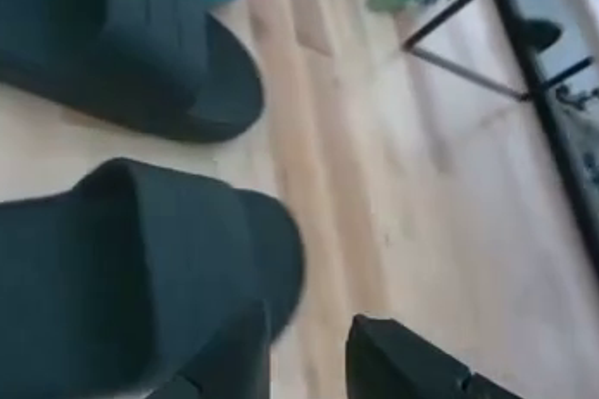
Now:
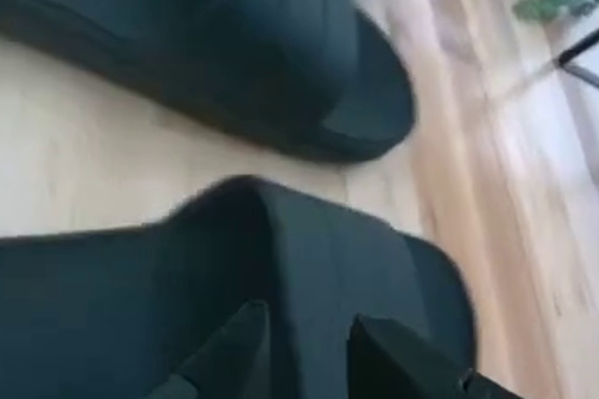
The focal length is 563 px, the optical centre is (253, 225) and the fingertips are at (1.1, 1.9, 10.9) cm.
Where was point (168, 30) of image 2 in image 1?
[66, 53]
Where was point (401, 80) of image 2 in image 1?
[252, 75]
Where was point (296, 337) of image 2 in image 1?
[152, 277]
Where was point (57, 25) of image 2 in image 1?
out of view
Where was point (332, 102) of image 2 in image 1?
[193, 98]
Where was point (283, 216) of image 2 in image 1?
[143, 188]
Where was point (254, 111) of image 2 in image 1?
[134, 107]
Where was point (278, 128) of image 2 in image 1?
[154, 119]
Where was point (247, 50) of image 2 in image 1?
[123, 66]
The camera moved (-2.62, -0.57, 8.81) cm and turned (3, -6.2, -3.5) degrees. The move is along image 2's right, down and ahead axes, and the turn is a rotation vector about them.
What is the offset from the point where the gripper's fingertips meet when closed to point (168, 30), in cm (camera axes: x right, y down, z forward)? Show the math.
Same point in image 1: (66, 53)
Lens distortion: small
Without the rotation = (66, 53) rotated by (-3, 6.2, 3.5) degrees = (143, 80)
Shift in y = 80 - 30 = 50 px
Pixels from centre = 80 - 225 = -145 px
Depth = (focal length * move down - pixels from centre * move ahead) / shift = (563 * (-0.57) - (-145) * 8.81) / 50 = (-320.91 - (-1277.45)) / 50 = 956.54 / 50 = 19.1 cm
Right of the camera = (x - centre x) * depth / focal length = (168 - 253) * 19.1 / 563 = -2.9 cm
Down from the camera = (y - centre y) * depth / focal length = (30 - 225) * 19.1 / 563 = -6.6 cm
Offset = (right, down, depth) - fingertips = (-2.9, -6.6, 19.1) - (1.1, 1.9, 10.9) = (-4.0, -8.5, 8.2) cm
Between the fingers? no
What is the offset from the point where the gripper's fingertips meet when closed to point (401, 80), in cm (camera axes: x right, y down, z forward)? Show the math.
Same point in image 1: (252, 75)
Lens distortion: small
Without the rotation = (252, 75) rotated by (-3, 6.2, 3.5) degrees = (321, 107)
Shift in x = 321 - 401 = -80 px
Pixels from centre = 321 - 253 = 68 px
Depth = (focal length * move right - pixels from centre * move ahead) / shift = (563 * (-2.62) - 68 * 8.81) / (-80) = (-1475.06 - 599.08) / (-80) = -2074.14 / (-80) = 25.9 cm
Right of the camera = (x - centre x) * depth / focal length = (401 - 253) * 25.9 / 563 = 6.8 cm
Down from the camera = (y - centre y) * depth / focal length = (80 - 225) * 25.9 / 563 = -6.7 cm
Offset = (right, down, depth) - fingertips = (6.8, -6.7, 25.9) - (1.1, 1.9, 10.9) = (5.7, -8.6, 15.0) cm
Between the fingers? no
